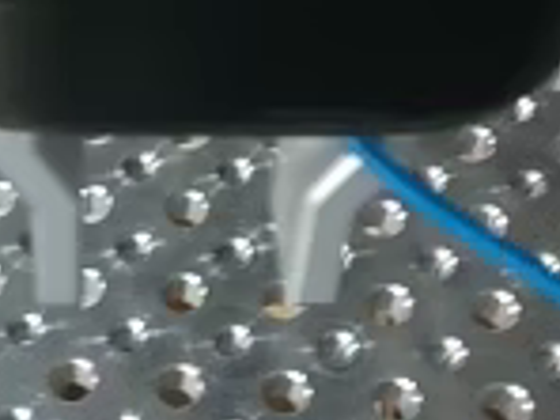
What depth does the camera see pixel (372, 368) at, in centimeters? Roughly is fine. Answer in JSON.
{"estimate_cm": 22}
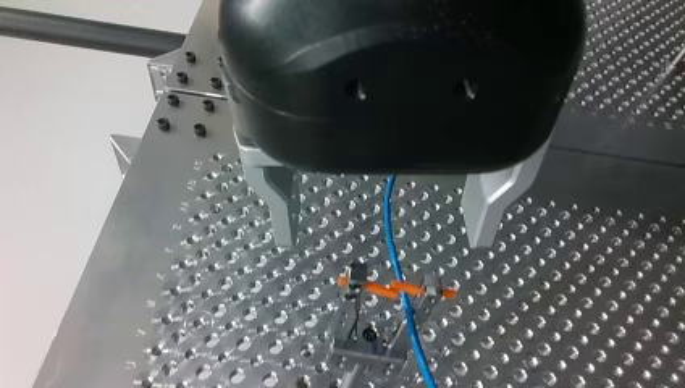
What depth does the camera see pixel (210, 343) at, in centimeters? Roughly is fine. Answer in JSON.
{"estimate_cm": 31}
